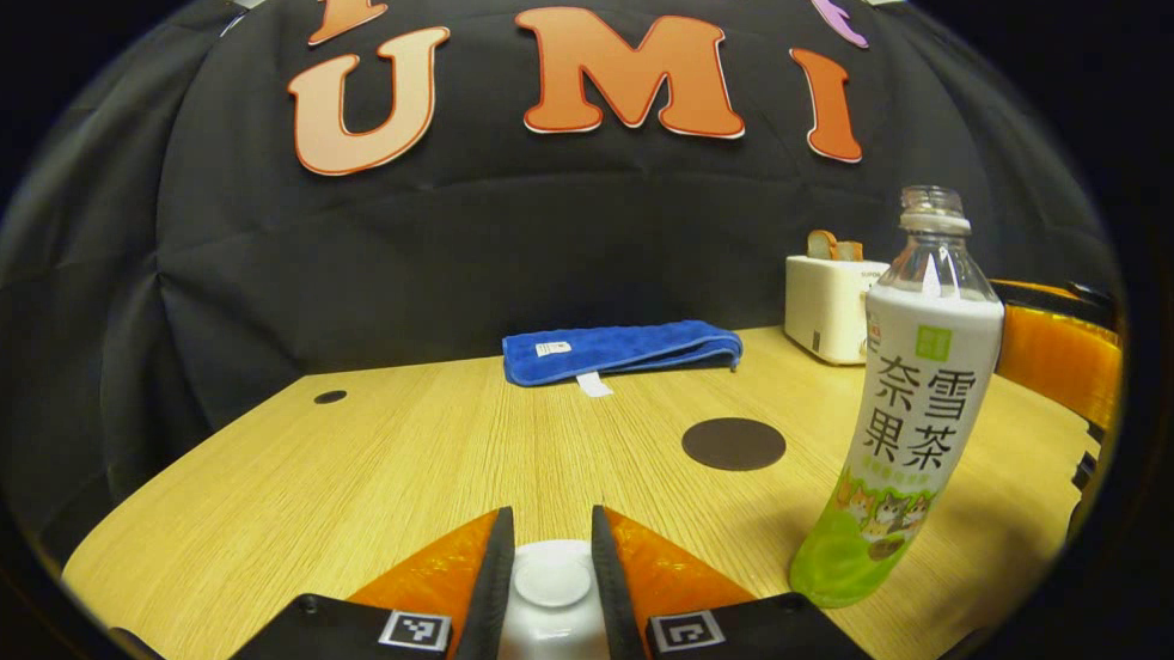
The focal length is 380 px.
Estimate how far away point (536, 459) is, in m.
0.327
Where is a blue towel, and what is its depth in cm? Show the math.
Position in the image: (550, 356)
Endpoints: (505, 361), (739, 340)
Size in the image = √((739 - 505)² + (361 - 340)²) = 235 px
True size ≈ 34.2 cm
Depth = focal length · true size / size in the image = 380 · 34.2 / 235 = 55.3 cm
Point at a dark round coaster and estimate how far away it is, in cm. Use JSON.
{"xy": [731, 442], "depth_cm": 30.4}
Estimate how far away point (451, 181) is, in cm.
51.6
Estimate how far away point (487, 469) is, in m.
0.315
